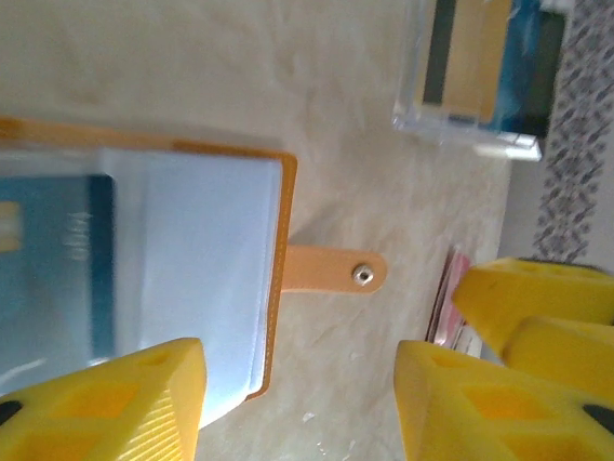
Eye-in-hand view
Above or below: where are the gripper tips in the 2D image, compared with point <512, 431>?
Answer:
In the 2D image, the gripper tips are above point <512, 431>.
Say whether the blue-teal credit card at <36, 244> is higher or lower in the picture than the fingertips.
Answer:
In the picture, the blue-teal credit card at <36, 244> appears higher than the fingertips.
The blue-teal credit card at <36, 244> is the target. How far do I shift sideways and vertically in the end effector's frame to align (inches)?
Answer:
Move the gripper 2.4 inches left and 0.8 inches up.
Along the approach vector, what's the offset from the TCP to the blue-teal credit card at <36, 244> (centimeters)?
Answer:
1.3 centimeters in the pointing direction.
